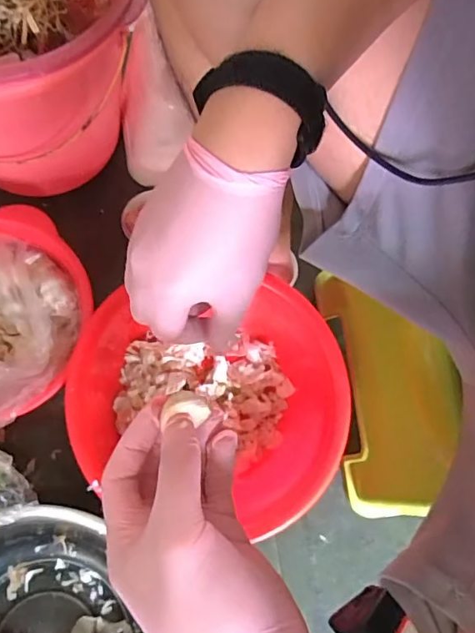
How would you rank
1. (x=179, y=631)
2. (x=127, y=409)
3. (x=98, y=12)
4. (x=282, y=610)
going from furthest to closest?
(x=127, y=409), (x=98, y=12), (x=282, y=610), (x=179, y=631)

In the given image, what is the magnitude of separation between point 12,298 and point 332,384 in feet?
1.452

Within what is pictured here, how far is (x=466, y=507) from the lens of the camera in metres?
0.405

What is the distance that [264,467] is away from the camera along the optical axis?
703mm

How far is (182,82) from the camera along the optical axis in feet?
1.475

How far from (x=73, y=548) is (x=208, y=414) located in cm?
49.5

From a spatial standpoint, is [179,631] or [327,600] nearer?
[179,631]

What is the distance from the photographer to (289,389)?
0.749 metres

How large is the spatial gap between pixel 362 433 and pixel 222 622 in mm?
518

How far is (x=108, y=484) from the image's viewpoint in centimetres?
26.8

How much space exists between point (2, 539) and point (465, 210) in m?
0.633

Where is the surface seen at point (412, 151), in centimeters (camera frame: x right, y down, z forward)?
(13.0, -12.5, 39.3)

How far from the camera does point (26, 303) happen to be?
66.7 centimetres

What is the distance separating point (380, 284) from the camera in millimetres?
451

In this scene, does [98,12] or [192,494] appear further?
[98,12]

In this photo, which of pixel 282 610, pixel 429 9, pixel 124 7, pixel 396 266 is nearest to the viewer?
pixel 282 610

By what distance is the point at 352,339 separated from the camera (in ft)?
2.347

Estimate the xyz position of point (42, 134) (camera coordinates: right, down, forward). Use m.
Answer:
(-0.243, -0.226, 0.598)

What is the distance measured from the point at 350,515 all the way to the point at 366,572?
75mm

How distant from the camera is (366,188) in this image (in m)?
0.430

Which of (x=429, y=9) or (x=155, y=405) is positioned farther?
(x=429, y=9)

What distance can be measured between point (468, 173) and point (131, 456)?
1.005 feet

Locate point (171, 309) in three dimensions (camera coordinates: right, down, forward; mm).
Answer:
(-40, -4, 290)
